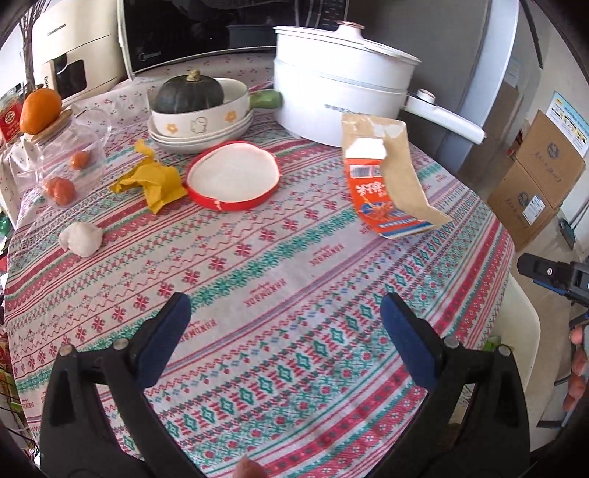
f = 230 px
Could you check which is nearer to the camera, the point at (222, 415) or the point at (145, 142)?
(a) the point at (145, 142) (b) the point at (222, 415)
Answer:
b
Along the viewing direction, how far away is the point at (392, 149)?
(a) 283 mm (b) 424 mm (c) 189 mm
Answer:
a
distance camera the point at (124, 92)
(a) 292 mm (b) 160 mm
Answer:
a
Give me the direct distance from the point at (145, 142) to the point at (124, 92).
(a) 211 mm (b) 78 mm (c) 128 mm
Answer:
c
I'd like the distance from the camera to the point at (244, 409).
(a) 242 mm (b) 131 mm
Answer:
b
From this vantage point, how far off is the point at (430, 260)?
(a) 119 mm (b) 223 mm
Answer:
b
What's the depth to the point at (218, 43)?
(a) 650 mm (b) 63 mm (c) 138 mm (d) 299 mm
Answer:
d
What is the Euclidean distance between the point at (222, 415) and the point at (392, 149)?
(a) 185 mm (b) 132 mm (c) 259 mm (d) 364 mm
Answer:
d
